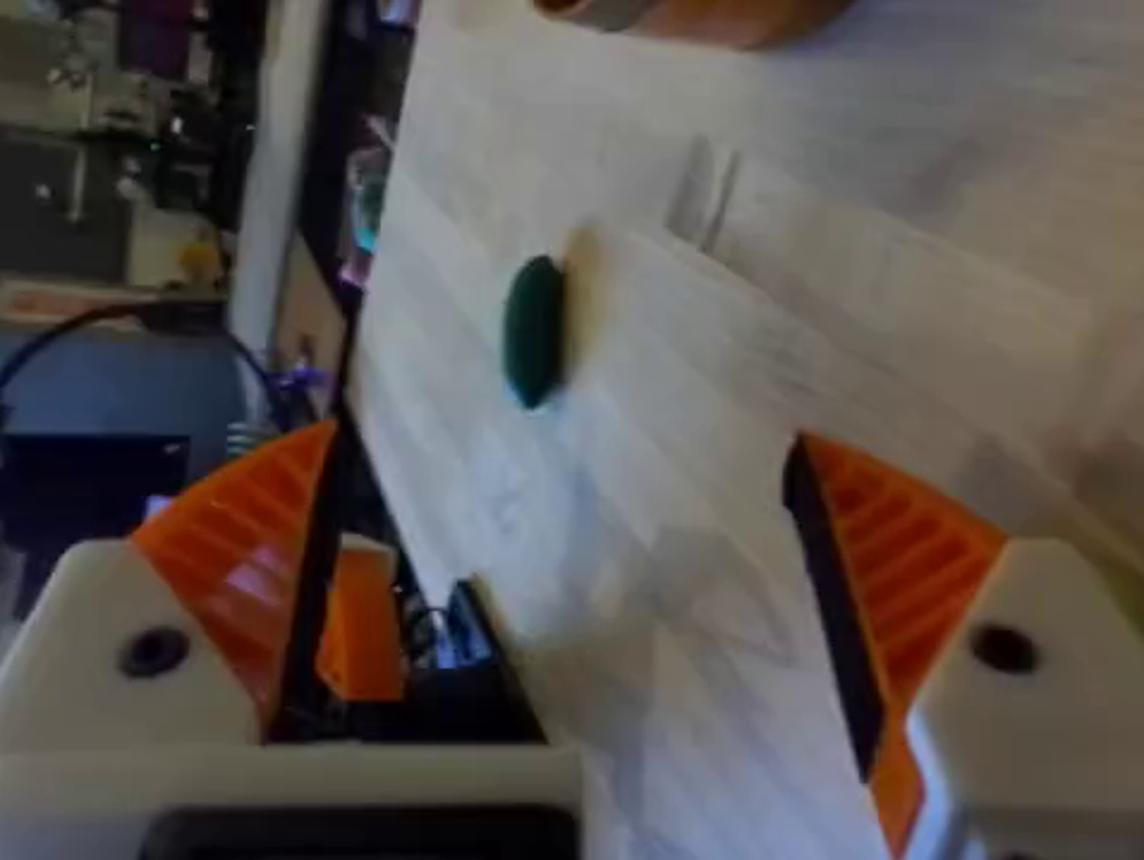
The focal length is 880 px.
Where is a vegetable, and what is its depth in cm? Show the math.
Position in the image: (534, 331)
Endpoints: (533, 257), (533, 406)
Span in pixels = 406 - 257 = 149 px
Actual span ≈ 8.9 cm
Depth = focal length · actual span / span in pixels = 880 · 8.9 / 149 = 52.6 cm
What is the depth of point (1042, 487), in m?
0.248
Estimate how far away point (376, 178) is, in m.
1.072
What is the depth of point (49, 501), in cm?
192.9
